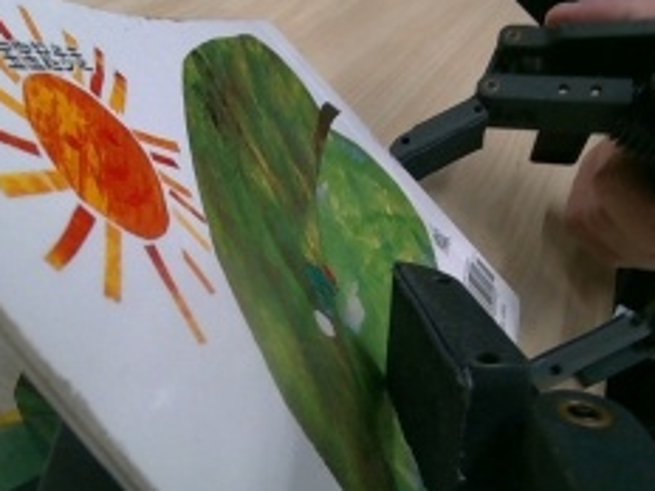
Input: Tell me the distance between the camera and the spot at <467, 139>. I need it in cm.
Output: 22.9 cm.
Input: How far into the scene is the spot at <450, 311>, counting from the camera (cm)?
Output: 9.1 cm.
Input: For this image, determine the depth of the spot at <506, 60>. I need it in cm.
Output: 23.3 cm.
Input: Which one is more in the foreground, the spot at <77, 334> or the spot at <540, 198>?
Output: The spot at <77, 334>.
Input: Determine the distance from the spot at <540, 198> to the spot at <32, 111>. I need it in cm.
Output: 28.9 cm.
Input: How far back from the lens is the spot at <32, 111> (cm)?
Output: 6.9 cm.
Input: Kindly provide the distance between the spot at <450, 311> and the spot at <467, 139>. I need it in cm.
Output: 14.9 cm.
